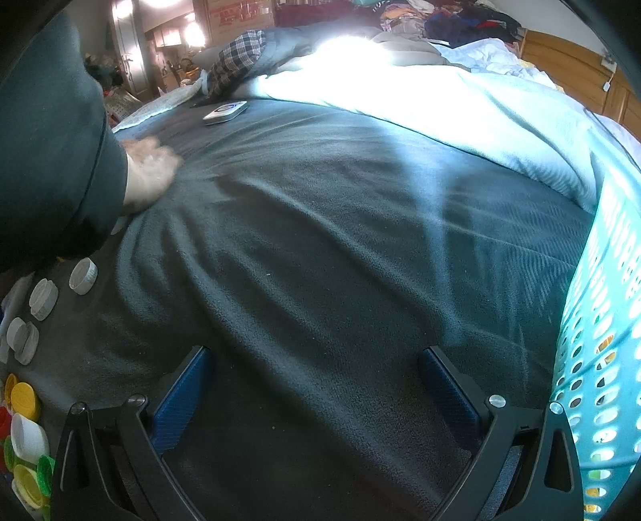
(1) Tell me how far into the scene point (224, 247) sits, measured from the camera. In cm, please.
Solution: About 14.5 centimeters
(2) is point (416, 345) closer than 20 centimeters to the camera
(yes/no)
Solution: Yes
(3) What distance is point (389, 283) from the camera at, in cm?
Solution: About 12.3 centimeters
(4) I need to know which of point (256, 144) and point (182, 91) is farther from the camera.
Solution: Point (182, 91)
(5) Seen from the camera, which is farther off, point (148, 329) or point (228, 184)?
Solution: Point (228, 184)
